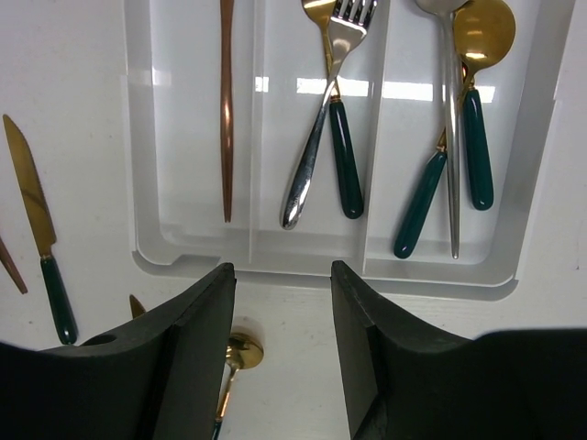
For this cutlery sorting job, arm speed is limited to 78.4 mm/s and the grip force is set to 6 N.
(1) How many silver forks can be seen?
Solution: One silver fork
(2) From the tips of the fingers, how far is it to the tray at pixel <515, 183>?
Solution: Approx. 192 millimetres
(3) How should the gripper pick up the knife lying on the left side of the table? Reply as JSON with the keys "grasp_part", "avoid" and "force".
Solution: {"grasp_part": "handle", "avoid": "blade edge", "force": "gentle but firm"}
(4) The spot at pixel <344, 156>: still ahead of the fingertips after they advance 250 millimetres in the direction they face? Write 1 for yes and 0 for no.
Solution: 0
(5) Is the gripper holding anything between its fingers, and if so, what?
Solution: Nothing, the space between them is empty
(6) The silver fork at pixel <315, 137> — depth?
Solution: Approx. 256 millimetres
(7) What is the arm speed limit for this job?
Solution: 78.4 mm/s
